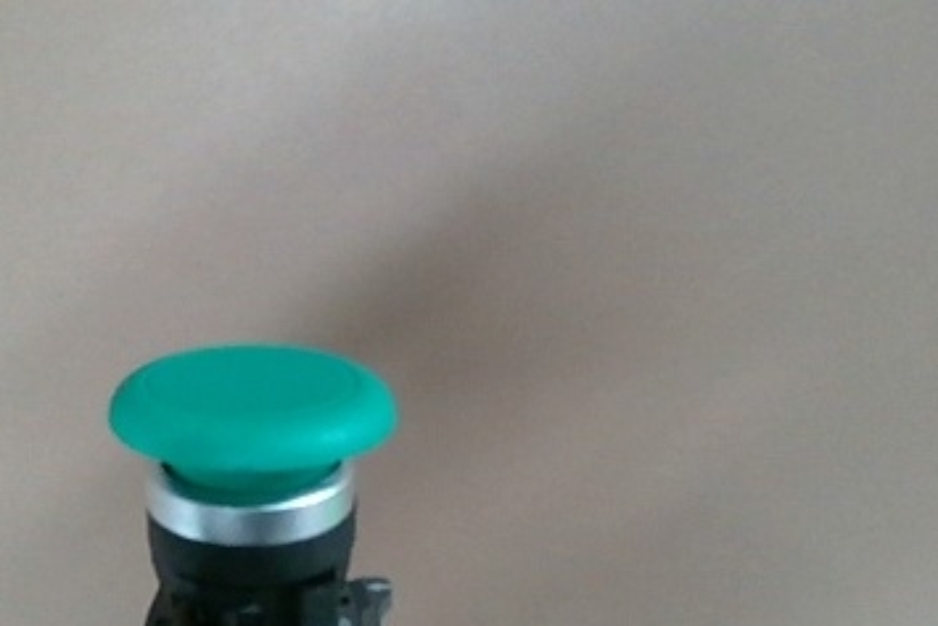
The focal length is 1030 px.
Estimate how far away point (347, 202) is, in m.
0.409
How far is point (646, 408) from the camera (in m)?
0.425
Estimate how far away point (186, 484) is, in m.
0.140
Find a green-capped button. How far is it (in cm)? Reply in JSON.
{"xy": [252, 423], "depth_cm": 13.6}
